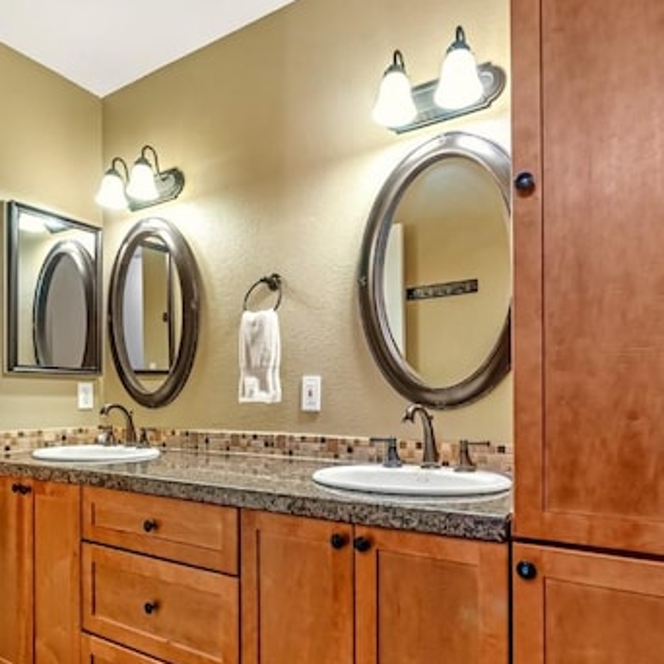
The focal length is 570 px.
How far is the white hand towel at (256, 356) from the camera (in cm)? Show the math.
Endpoints: (259, 309), (259, 403)
Physical size ≈ 32.3 cm
Apparent size = 403 - 309 = 94 px
Depth = focal length * physical size / apparent size = 570 * 32.3 / 94 = 195.9 cm
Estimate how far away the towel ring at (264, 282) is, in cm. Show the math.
Endpoints: (244, 295), (282, 295)
Physical size ≈ 14.0 cm
Apparent size = 282 - 244 = 38 px
Depth = focal length * physical size / apparent size = 570 * 14.0 / 38 = 210.0 cm
